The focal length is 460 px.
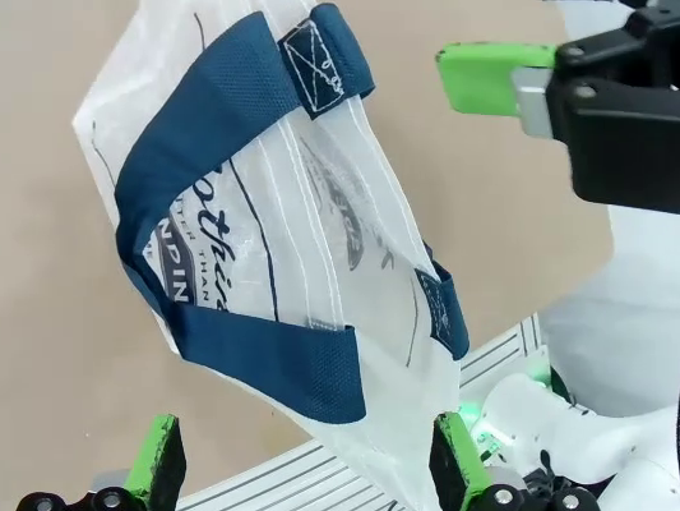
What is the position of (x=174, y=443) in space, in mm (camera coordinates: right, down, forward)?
(-51, 58, 127)

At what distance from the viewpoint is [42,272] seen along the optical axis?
0.363m

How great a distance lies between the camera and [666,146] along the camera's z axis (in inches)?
3.53

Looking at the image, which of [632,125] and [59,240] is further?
[59,240]

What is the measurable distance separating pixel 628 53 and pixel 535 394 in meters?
0.885

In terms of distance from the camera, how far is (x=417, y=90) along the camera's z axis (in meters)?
0.535

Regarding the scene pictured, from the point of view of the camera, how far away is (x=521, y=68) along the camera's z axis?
122mm

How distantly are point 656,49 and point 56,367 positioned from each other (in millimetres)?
478

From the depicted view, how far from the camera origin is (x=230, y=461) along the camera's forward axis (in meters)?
0.458

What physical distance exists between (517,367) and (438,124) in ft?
2.075

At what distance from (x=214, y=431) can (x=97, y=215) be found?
25.0 centimetres

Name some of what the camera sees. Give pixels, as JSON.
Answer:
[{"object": "bag", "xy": [281, 225]}]

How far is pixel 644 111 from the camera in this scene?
0.295 ft

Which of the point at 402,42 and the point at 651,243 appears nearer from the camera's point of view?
the point at 402,42

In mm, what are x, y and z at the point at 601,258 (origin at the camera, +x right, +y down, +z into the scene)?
(476, -1, 751)

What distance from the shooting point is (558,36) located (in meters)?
0.663

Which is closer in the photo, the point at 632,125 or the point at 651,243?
the point at 632,125

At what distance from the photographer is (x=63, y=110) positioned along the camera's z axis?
0.361 m
